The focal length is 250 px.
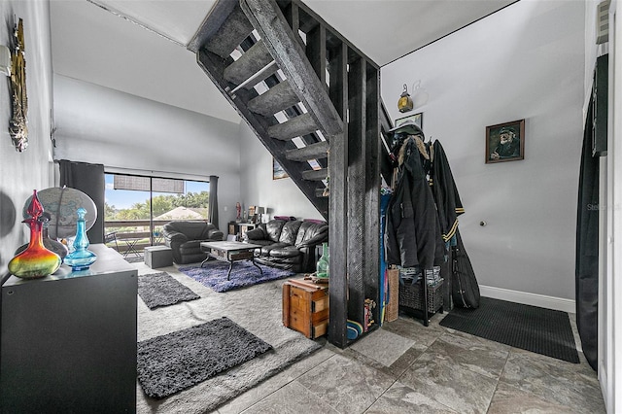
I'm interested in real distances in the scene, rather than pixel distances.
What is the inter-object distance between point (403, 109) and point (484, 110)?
3.49 ft

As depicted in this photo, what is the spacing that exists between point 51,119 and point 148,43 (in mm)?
2353

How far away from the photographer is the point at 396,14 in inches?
111

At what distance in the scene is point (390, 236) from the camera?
2406 mm

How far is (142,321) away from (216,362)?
1.24 m

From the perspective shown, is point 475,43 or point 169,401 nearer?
point 169,401

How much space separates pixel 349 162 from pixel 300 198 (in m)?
3.95

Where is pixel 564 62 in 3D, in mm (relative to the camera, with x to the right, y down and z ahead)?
(2755, -1571, 2719)

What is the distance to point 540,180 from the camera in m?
2.86

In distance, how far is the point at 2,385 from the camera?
868mm

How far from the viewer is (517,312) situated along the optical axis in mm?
2713

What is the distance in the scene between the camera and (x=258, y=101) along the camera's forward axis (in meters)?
2.47

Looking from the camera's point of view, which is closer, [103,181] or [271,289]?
[271,289]

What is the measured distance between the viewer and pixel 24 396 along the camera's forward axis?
91 centimetres

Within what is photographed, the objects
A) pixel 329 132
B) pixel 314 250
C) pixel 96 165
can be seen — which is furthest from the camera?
pixel 96 165

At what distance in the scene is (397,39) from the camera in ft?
10.7

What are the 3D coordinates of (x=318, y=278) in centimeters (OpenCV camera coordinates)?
(7, 68, 237)

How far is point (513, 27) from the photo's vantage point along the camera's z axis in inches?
119

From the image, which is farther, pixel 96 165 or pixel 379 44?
pixel 96 165

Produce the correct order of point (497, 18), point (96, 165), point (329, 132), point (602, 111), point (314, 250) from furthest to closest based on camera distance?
1. point (96, 165)
2. point (314, 250)
3. point (497, 18)
4. point (329, 132)
5. point (602, 111)

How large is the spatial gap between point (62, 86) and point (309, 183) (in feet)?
20.5

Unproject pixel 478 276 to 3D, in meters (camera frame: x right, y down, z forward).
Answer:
(2.21, 0.92, 3.30)

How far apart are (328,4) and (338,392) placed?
11.7ft
